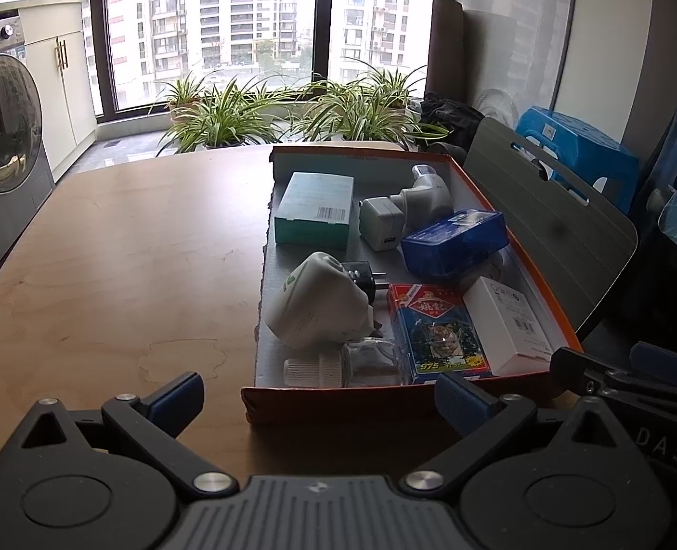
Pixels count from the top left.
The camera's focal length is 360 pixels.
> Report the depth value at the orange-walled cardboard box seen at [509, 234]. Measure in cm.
30.7
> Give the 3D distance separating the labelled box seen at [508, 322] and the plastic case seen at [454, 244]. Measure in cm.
7.7
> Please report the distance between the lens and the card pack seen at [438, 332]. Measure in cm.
24.5
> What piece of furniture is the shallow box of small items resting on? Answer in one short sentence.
The shallow box is resting on a wooden table.
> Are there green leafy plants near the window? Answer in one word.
Yes
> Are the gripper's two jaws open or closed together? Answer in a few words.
They are open
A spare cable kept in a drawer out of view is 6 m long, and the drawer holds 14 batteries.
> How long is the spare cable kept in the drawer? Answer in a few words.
6 m
